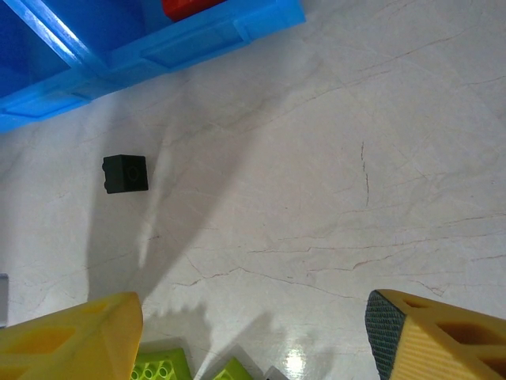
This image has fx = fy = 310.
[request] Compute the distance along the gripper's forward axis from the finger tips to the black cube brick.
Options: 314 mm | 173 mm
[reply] 173 mm
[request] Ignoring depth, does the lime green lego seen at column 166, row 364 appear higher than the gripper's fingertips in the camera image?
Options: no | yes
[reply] no
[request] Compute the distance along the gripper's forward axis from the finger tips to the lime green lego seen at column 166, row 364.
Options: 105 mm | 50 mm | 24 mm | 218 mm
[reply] 105 mm
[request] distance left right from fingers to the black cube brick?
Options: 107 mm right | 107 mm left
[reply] 107 mm left
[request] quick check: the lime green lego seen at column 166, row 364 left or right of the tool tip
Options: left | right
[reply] left
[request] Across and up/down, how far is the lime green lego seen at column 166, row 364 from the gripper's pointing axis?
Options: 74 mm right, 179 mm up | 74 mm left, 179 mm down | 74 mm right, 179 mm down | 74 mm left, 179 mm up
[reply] 74 mm left, 179 mm down
